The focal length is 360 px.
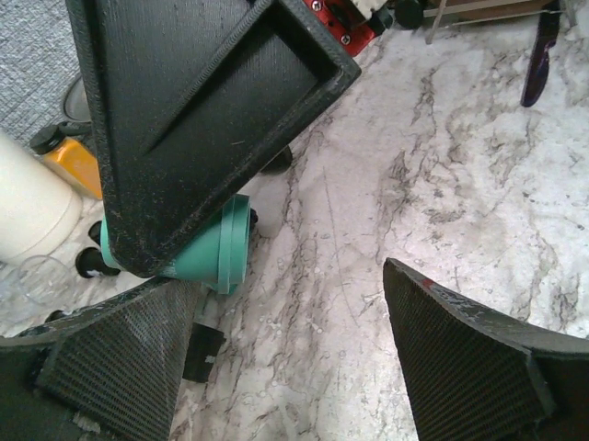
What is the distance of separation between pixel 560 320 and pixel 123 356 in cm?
27.7

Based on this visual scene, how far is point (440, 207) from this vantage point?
0.326 m

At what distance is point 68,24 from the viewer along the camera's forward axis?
59.5 cm

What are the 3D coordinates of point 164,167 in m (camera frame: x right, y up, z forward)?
(-0.033, 0.014, 0.092)

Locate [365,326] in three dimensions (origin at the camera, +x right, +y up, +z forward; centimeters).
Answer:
(5.7, -8.3, 28.6)

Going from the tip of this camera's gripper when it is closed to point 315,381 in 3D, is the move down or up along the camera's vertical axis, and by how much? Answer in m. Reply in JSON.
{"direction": "down", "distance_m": 0.105}

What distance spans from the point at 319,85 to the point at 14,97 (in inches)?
25.81

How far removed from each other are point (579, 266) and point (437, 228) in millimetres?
103

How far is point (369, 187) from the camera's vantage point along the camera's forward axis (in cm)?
36.6

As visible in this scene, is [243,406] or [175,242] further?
[243,406]

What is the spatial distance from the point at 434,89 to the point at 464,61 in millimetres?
58

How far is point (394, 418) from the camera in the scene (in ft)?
0.799

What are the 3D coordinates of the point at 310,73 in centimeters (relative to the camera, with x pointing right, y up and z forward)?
(0.4, 3.6, 8.6)

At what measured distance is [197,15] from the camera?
0.081 meters

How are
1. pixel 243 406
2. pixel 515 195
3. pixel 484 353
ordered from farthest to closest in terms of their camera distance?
pixel 515 195
pixel 243 406
pixel 484 353

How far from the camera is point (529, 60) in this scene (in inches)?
15.61

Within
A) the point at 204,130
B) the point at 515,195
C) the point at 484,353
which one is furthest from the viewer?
the point at 515,195

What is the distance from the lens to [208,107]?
8.7 cm

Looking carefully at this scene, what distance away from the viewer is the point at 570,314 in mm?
245

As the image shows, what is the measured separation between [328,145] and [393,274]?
30.9 centimetres

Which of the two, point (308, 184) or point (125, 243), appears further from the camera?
point (308, 184)

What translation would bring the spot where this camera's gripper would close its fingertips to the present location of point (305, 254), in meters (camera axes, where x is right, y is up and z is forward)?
(0.017, -0.013, 0.195)

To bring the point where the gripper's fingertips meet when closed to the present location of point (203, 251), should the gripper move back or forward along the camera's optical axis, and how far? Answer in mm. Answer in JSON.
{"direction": "back", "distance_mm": 42}

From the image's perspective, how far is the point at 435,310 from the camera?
0.306ft

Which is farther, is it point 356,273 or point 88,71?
point 356,273

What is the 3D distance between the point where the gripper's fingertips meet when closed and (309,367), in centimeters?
16.5

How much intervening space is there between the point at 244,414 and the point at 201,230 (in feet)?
0.744
